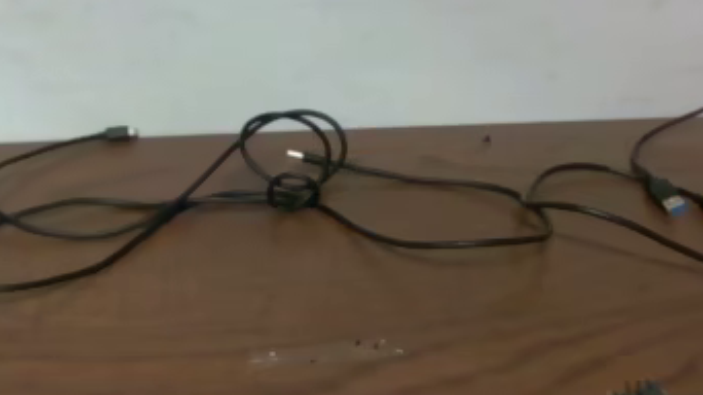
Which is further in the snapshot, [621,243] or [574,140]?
[574,140]

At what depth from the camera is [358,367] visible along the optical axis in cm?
35.1

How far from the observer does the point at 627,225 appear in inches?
19.24

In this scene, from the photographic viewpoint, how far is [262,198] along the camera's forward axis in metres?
0.51

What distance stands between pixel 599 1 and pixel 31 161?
51.9 centimetres

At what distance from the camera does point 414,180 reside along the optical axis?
1.779 feet

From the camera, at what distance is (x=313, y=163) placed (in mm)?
562

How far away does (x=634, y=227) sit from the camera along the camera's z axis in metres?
0.49

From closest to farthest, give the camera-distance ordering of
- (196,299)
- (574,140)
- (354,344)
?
(354,344)
(196,299)
(574,140)

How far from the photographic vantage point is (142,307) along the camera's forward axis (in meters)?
0.39

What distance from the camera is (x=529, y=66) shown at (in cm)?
64.5

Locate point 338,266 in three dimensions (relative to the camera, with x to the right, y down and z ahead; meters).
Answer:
(-0.010, 0.045, 0.432)

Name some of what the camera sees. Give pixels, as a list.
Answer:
- cables [294,184]

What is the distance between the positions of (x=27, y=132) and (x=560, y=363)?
0.48m

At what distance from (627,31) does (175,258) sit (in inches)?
18.30

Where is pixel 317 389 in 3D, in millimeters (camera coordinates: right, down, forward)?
(-18, 98, 336)

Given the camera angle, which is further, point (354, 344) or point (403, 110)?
point (403, 110)

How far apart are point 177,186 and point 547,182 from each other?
0.961ft
